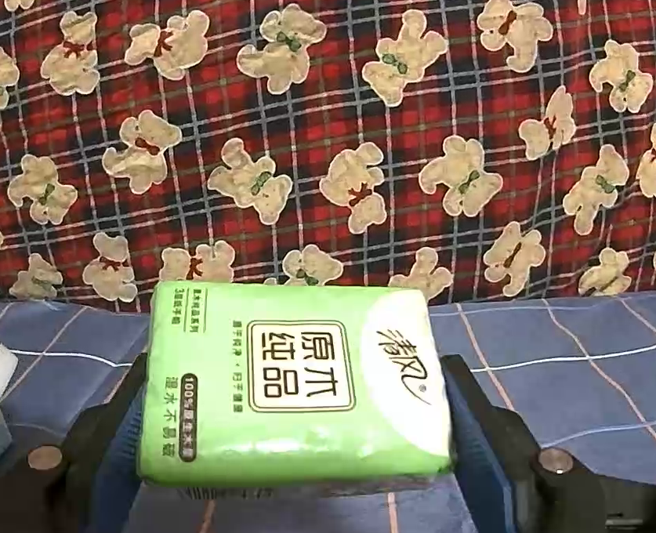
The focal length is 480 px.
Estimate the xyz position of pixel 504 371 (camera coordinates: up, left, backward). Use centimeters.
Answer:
(-7.9, -13.1, -33.6)

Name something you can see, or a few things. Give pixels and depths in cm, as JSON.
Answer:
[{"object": "green tissue pack", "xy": [296, 387], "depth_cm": 9.7}, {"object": "blue checked bedsheet", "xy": [645, 403], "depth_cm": 27.5}]

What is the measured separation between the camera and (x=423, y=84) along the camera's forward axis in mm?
387

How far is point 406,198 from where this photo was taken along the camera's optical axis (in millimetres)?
422

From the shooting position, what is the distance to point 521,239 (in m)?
0.432

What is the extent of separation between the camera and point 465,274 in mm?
445

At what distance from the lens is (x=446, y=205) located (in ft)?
1.388

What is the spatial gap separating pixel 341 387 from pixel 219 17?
1.159 ft

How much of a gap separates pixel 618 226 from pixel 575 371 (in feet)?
0.626

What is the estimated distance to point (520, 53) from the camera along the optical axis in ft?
1.216

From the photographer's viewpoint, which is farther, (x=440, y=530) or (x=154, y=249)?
(x=154, y=249)

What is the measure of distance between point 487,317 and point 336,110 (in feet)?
0.744

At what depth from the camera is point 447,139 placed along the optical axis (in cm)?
40.3

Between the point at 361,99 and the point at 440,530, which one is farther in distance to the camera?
the point at 361,99

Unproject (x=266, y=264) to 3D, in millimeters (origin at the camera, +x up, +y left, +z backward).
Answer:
(2, 57, -440)

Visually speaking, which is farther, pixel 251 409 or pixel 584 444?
pixel 584 444

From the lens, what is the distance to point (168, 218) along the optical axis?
1.364 feet

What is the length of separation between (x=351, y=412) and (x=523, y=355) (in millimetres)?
303
